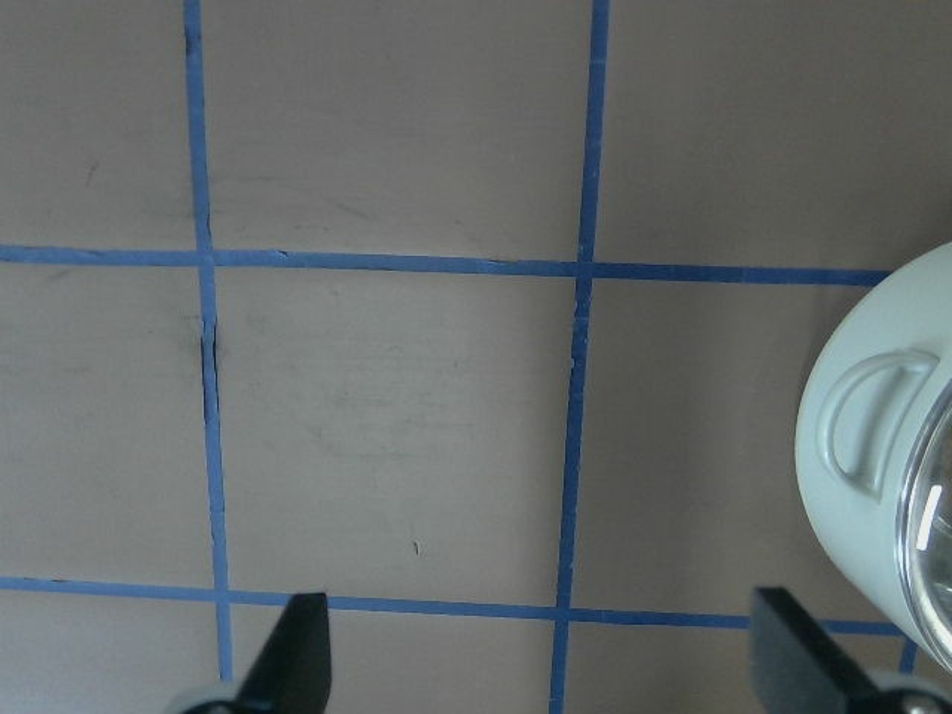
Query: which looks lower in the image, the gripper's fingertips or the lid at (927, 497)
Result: the gripper's fingertips
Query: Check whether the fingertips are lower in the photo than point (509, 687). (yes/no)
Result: no
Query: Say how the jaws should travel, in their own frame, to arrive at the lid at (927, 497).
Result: right: 0.198 m, then down: 0.025 m, then forward: 0.160 m
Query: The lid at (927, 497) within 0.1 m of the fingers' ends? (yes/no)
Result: no
